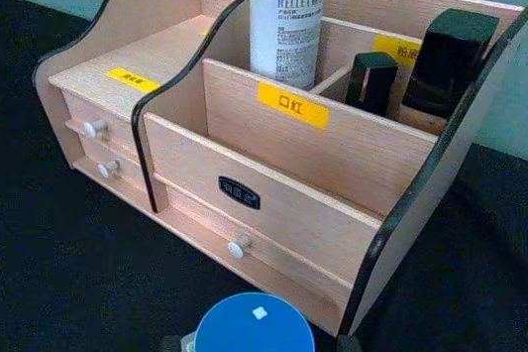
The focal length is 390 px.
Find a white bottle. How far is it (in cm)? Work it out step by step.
Location: (286, 13)
Edges: (251, 37), (319, 37)
Size in the image = 319 - 251 = 68 px
Real size ≈ 4.2 cm
Distance = focal length × real size / size in the image = 390 × 4.2 / 68 = 24.1 cm
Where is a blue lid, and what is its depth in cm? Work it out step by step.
Location: (254, 338)
Edges: (195, 349), (314, 349)
Size in the image = 314 - 195 = 119 px
Real size ≈ 5.2 cm
Distance = focal length × real size / size in the image = 390 × 5.2 / 119 = 17.0 cm
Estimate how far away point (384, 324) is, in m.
0.24
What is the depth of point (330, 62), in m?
0.27
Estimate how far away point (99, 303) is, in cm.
25.4
